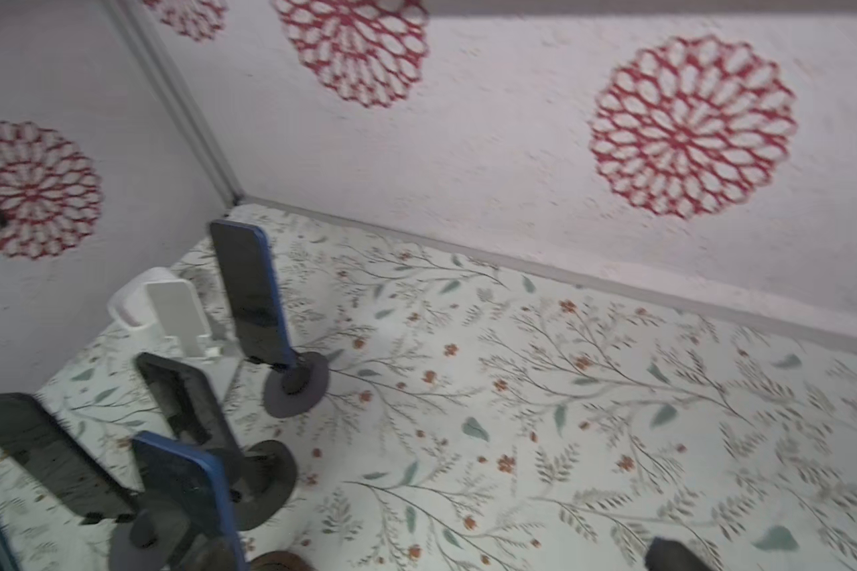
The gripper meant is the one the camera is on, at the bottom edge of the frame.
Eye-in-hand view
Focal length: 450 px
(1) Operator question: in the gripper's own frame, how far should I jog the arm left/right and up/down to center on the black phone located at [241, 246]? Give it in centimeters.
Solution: Left: 19.5 centimeters; down: 5.0 centimeters
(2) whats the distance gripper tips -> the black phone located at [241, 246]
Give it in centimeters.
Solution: Approx. 39.8 centimeters
